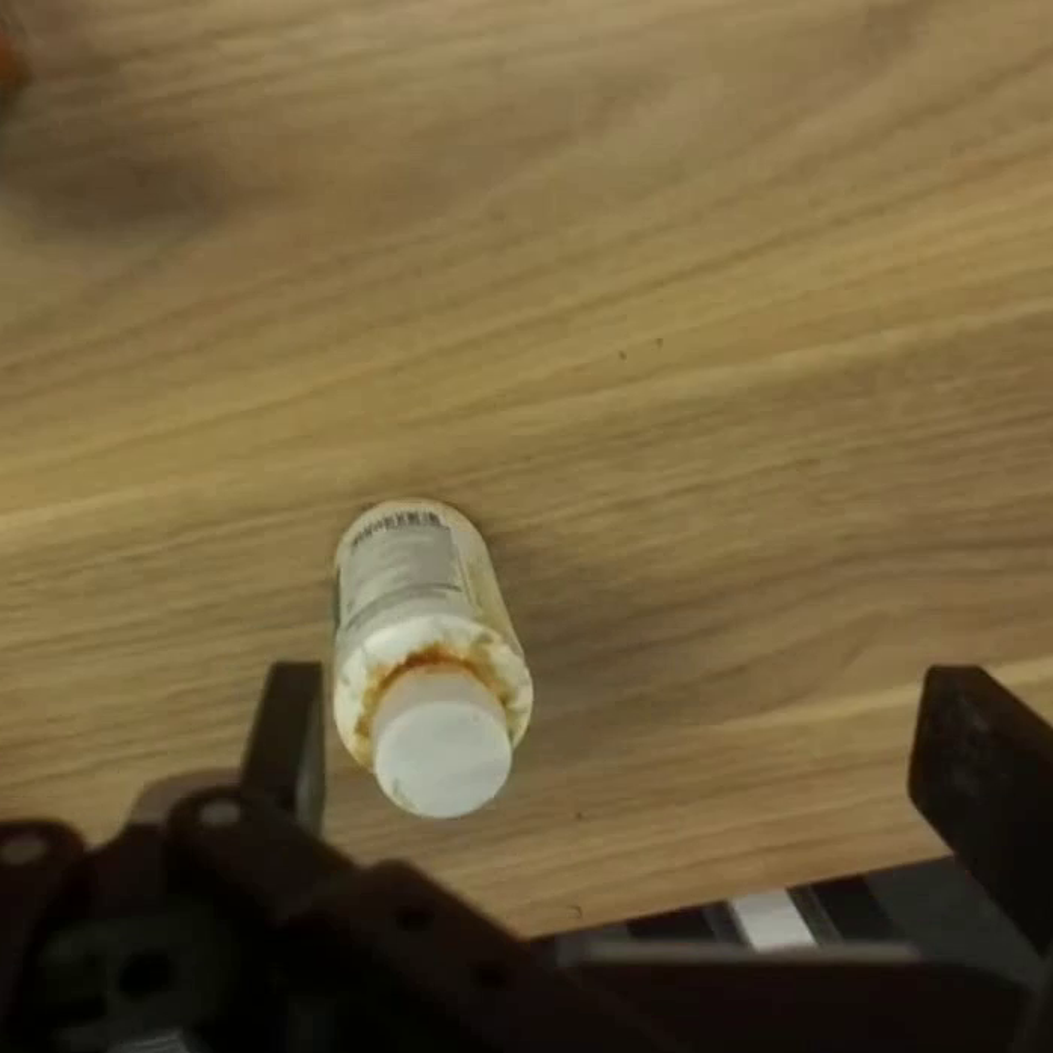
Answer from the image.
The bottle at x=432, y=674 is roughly 39 millimetres across.
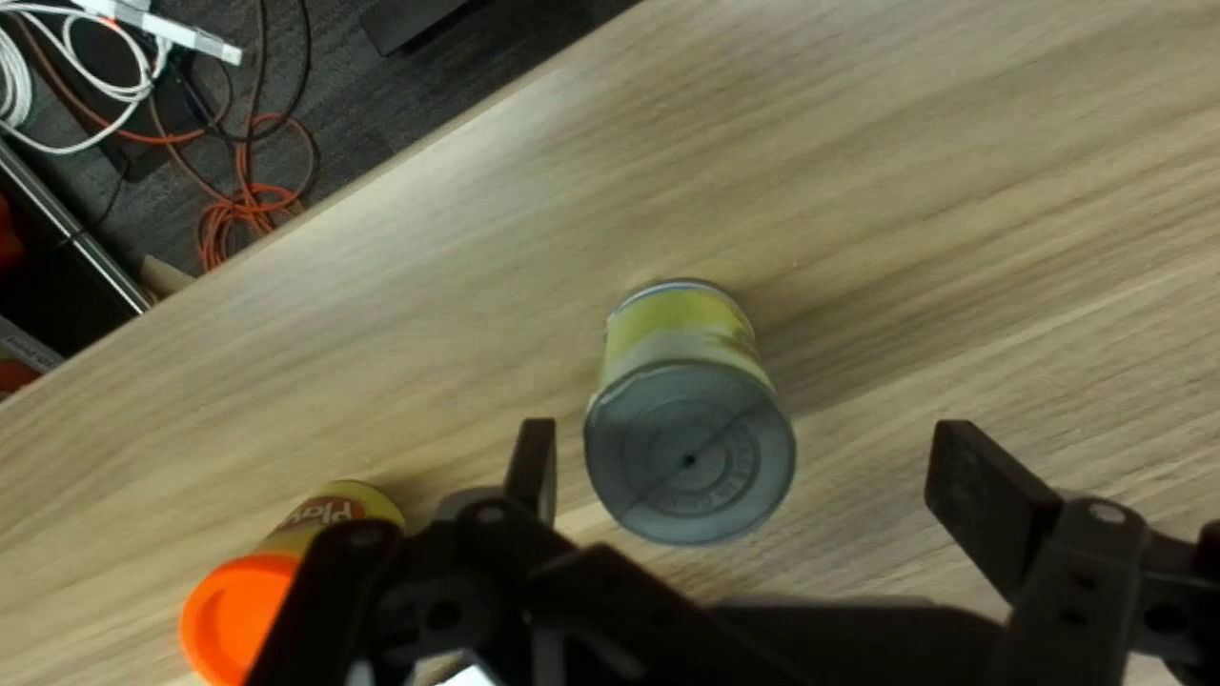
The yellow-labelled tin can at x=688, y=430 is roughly 42 millimetres across.
